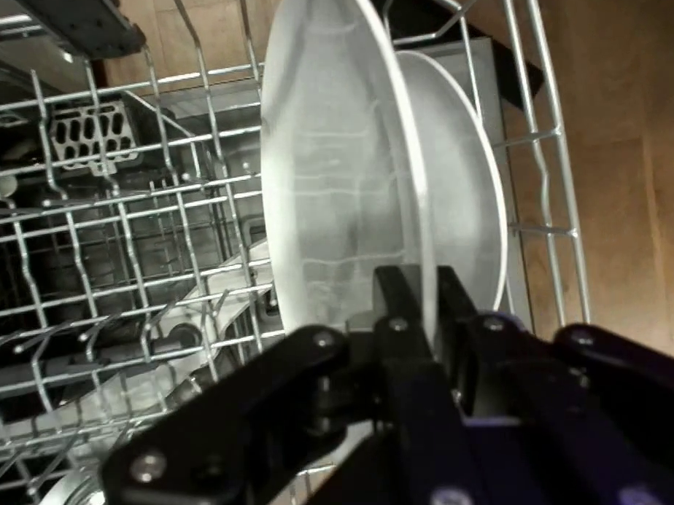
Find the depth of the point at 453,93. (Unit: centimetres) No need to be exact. 29 cm.
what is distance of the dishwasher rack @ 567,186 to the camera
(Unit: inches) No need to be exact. I'd say 12 in.
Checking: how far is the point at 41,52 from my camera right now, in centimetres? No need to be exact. 43 cm.
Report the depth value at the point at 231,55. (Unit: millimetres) Around 1016 mm.
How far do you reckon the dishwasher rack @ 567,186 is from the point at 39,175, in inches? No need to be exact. My estimate is 17 in.
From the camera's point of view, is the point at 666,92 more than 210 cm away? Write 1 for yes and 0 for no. 0
